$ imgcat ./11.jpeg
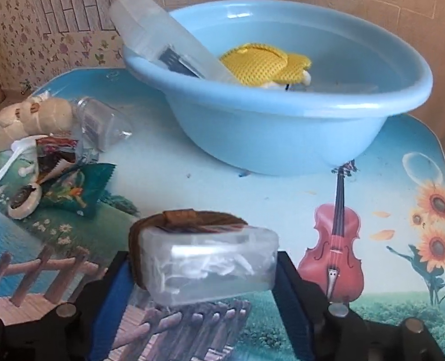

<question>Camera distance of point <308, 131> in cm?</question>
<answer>~15.2 cm</answer>
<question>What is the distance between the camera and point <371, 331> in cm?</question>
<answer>~6.9 cm</answer>
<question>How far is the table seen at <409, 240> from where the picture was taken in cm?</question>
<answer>~17.0 cm</answer>
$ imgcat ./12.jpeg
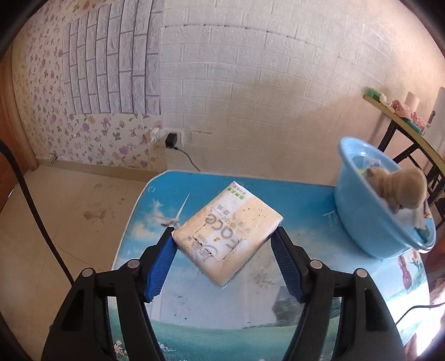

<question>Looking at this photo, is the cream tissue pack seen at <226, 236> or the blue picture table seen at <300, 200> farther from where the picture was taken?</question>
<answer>the blue picture table</answer>
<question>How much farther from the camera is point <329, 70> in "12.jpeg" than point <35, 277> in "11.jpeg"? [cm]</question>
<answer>30.2 cm</answer>
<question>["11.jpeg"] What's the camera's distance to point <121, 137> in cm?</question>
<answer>~24.3 cm</answer>
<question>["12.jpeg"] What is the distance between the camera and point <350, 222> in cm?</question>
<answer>~19.0 cm</answer>
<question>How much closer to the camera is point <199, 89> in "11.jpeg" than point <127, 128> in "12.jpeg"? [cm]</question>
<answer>60.5 cm</answer>
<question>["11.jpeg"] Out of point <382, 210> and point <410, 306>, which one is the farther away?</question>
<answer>point <382, 210></answer>
